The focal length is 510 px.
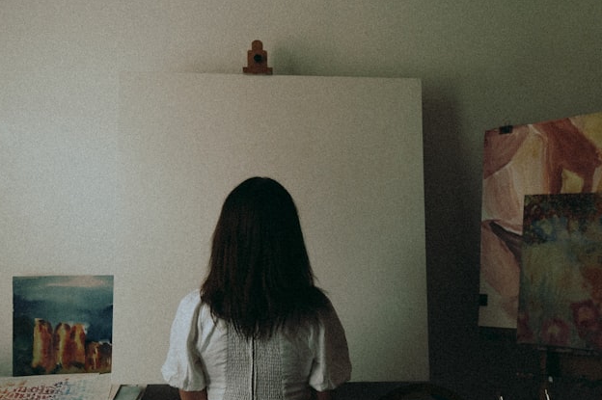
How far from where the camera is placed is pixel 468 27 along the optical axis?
2.15 m

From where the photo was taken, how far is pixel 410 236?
1893 mm

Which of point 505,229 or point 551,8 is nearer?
point 505,229

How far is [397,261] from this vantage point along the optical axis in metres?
1.87

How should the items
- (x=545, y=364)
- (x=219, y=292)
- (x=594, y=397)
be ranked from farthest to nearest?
(x=594, y=397)
(x=545, y=364)
(x=219, y=292)

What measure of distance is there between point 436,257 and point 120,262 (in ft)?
4.10

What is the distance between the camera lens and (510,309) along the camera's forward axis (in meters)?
1.81

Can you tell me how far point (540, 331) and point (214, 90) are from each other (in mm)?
1396

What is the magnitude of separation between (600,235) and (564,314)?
10.9 inches

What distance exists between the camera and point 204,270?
1.78 m

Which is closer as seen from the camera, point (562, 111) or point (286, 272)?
point (286, 272)

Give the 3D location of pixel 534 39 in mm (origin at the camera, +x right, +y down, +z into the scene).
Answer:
(940, -644, 2176)

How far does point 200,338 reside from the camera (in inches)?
48.1

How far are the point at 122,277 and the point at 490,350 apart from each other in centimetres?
149

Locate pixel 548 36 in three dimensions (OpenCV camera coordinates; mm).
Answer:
(995, -655, 2180)

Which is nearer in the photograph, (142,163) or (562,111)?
(142,163)

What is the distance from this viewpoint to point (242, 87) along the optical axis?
6.14 feet

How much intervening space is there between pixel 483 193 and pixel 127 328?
4.53ft

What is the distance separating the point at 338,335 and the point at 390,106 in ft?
3.20

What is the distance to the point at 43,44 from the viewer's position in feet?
6.29

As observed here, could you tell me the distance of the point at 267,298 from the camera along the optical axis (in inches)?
47.6

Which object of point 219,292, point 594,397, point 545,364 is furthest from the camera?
point 594,397

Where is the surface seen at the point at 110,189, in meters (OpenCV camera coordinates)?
(-0.73, -0.04, 1.94)
